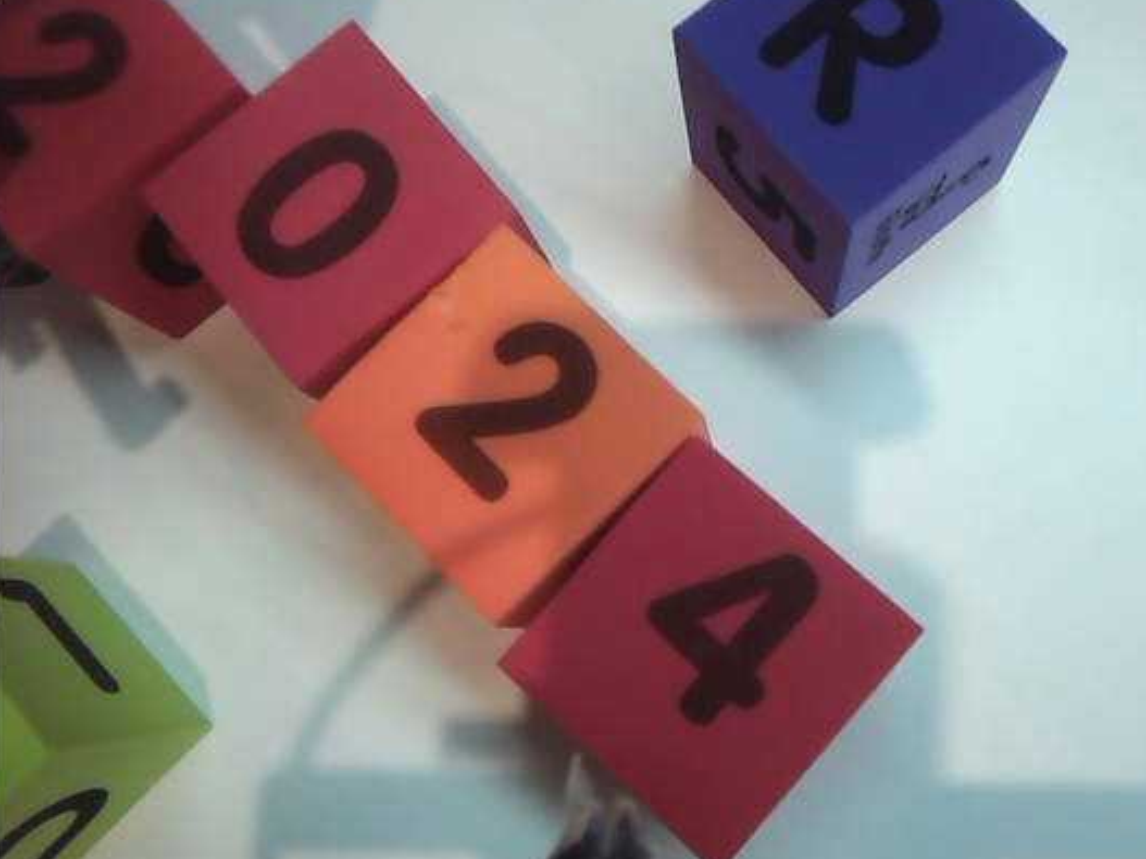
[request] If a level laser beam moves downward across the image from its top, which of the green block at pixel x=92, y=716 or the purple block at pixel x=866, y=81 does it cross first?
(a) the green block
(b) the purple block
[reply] (b) the purple block
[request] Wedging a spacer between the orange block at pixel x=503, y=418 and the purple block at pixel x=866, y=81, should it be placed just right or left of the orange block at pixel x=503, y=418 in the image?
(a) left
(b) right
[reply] (b) right
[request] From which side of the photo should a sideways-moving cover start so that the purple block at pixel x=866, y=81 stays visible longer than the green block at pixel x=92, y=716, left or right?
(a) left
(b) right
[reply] (a) left
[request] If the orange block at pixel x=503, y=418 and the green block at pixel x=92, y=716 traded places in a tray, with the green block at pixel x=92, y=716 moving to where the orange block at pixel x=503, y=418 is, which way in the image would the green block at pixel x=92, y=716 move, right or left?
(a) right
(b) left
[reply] (a) right
